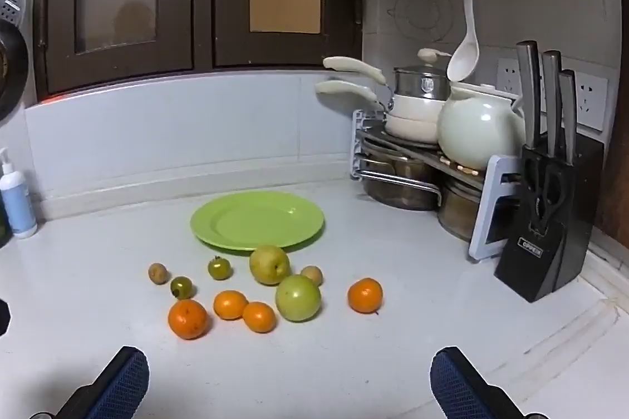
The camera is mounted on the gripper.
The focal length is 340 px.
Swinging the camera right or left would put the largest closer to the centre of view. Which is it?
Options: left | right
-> left
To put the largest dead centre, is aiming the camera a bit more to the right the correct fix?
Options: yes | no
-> no
